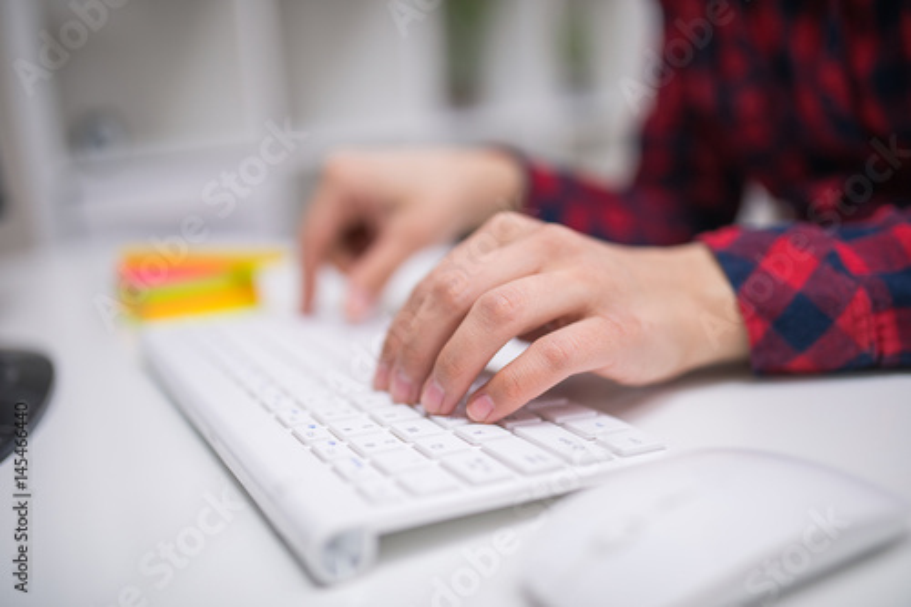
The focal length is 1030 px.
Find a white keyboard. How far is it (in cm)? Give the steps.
Position in the image: (365, 436)
Edge pixels: (161, 381), (660, 451)
Size in pixels = sqrt((660 - 161)^2 + (451 - 381)^2) = 504 px
True size ≈ 20.0 cm
Distance from the camera = focal length * true size / size in pixels = 1030 * 20.0 / 504 = 40.9 cm
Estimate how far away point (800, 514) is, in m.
0.332
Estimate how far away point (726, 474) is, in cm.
34.7
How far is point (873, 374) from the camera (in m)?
0.491
